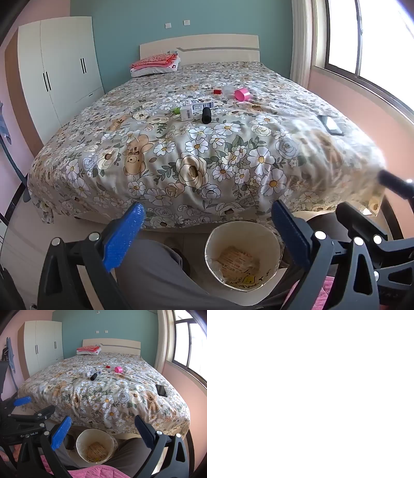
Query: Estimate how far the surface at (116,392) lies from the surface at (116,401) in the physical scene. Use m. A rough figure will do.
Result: Around 0.06 meters.
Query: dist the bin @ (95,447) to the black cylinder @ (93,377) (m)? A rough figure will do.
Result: 0.63 meters or so.
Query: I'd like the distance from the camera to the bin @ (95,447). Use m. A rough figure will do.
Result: Its depth is about 0.63 meters.
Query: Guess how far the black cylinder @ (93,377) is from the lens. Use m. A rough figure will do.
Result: That's 0.56 meters.
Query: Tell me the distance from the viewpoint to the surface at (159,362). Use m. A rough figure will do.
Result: 1.55 meters.
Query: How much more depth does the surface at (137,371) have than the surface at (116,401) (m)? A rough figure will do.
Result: Around 0.39 meters deeper.
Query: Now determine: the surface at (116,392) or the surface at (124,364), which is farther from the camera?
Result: That would be the surface at (124,364).
